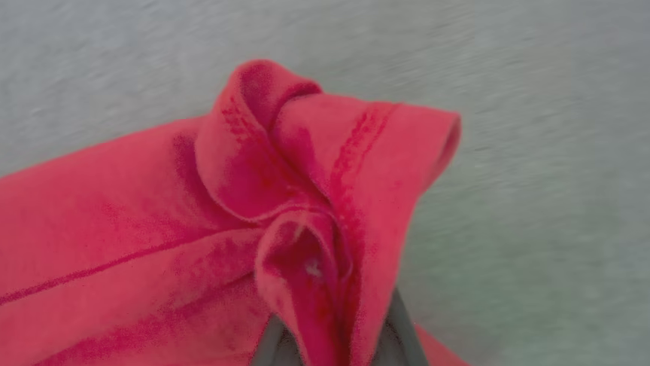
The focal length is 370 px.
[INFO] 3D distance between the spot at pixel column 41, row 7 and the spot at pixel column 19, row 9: 1.2 centimetres
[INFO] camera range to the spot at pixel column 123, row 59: 16.1 centimetres
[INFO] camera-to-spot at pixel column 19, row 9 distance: 17.1 centimetres
